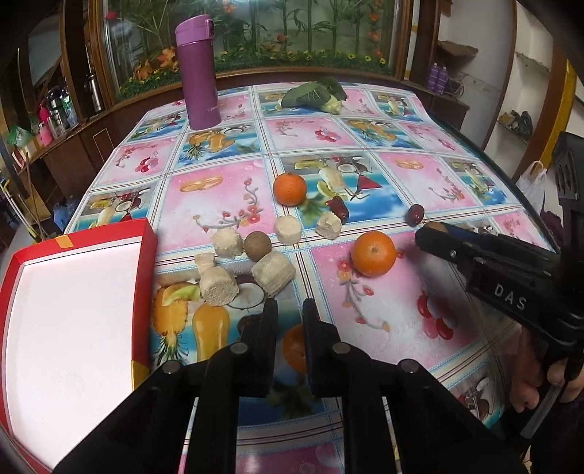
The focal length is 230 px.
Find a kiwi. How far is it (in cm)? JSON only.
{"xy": [258, 244], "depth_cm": 17.1}
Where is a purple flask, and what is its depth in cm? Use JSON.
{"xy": [199, 96], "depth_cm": 30.6}
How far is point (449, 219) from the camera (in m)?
0.219
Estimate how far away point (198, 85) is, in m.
0.290
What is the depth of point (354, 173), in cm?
26.2
